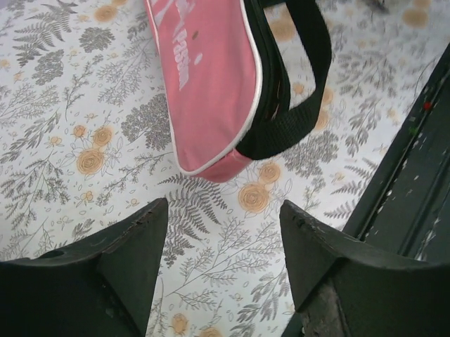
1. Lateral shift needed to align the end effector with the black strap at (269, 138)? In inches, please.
Maybe 1.0 in to the right.
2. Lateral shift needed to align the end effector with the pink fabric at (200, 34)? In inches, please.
Maybe 0.8 in to the left.
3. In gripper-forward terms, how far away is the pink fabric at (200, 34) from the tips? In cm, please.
Something like 15.0 cm.
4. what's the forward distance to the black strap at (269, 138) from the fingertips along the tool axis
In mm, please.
26 mm along the approach axis.
